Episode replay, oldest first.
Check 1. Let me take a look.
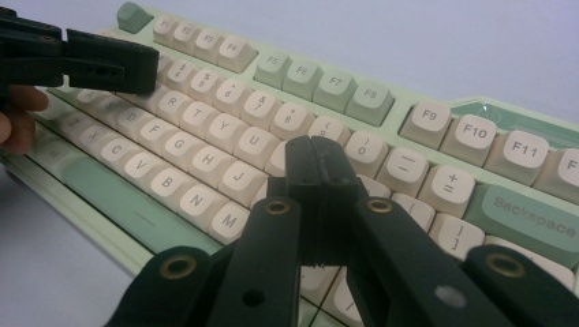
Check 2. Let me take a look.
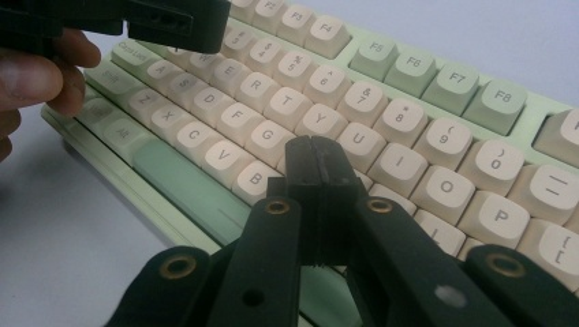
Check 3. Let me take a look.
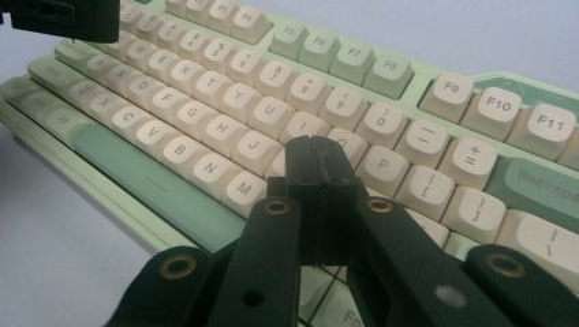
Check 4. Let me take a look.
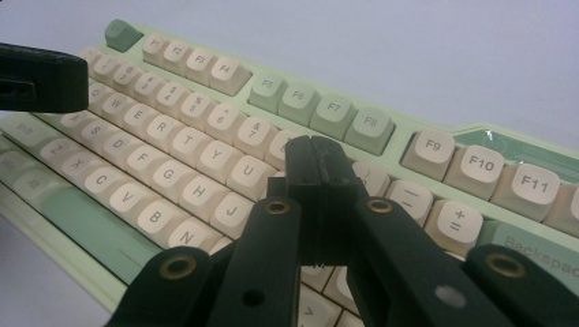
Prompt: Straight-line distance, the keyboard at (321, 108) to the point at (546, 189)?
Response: Straight line: 9.2 cm.

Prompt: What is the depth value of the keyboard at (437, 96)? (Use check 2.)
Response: Roughly 12.6 cm from the viewpoint.

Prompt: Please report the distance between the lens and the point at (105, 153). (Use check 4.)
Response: Roughly 15.0 cm from the viewpoint.

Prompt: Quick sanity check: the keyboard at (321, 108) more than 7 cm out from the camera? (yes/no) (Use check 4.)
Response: Yes.

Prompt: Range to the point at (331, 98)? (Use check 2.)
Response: It's roughly 13.2 cm from the lens.

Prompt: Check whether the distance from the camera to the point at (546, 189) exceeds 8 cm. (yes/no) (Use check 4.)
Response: Yes.

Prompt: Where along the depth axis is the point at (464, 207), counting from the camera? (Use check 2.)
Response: 10.6 cm or so.

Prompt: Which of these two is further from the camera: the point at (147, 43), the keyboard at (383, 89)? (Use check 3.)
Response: The point at (147, 43), it's more distant.

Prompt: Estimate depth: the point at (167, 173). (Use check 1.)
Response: I'd say 13.9 cm.

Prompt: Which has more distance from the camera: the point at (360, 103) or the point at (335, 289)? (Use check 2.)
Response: The point at (360, 103), I'd say.

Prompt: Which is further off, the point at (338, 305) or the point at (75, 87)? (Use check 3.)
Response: The point at (75, 87) sits farther back.

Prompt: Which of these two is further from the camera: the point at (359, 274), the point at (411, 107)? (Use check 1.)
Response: It's the point at (411, 107).

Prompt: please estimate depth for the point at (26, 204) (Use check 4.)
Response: 14.5 cm.

